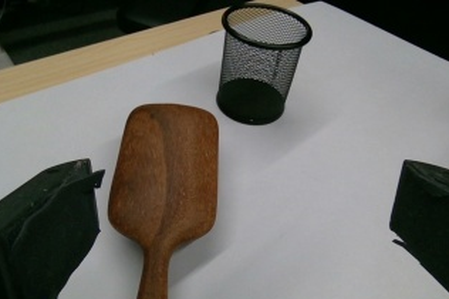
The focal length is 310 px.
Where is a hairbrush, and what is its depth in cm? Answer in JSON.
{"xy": [165, 177], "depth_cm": 23.9}
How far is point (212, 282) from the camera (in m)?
0.233
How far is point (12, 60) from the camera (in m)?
1.439
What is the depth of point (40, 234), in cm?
6.6
